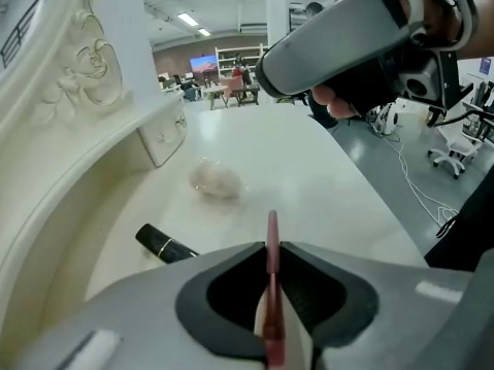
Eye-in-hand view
[INFO] true width of the pale translucent puff: 33 mm.
[INFO] distant one of the black lipstick tube, the pale translucent puff: The pale translucent puff.
[INFO] range the black lipstick tube at (166, 242) to the pale translucent puff at (213, 175): 76 mm.
